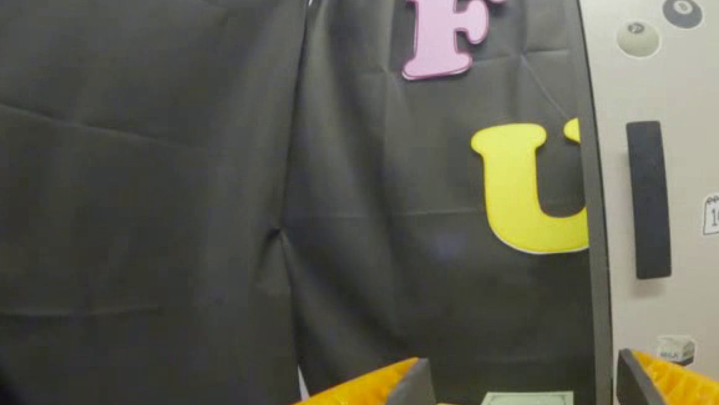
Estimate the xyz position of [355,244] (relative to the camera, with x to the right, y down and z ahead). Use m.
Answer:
(-0.013, 0.118, 0.997)

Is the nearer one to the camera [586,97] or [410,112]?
[586,97]

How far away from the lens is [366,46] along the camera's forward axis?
3.573 ft

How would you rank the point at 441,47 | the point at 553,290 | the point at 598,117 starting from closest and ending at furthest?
the point at 598,117 → the point at 553,290 → the point at 441,47

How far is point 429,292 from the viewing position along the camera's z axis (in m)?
0.912

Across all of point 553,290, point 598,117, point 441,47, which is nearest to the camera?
point 598,117

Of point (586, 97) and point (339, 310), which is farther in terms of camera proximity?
point (339, 310)

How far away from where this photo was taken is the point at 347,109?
42.58 inches

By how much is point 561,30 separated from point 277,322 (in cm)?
112.3

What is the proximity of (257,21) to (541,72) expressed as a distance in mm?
820

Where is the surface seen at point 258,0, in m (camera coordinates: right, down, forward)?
(-0.364, -0.639, 1.041)

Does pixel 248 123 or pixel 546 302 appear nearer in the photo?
pixel 546 302

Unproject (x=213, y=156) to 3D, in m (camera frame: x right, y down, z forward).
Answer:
(-0.366, -0.111, 0.929)

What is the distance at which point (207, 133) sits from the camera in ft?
3.009

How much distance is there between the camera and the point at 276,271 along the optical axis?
1.033 metres

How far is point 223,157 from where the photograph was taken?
95.3cm

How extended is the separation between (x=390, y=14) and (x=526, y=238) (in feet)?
2.706

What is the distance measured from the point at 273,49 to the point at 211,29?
0.232m

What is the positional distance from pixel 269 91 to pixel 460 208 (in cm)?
64.1

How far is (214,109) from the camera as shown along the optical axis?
0.935 m

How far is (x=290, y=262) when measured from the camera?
1066 millimetres

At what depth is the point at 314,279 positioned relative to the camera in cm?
104.9

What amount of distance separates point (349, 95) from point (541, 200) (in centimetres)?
61.5
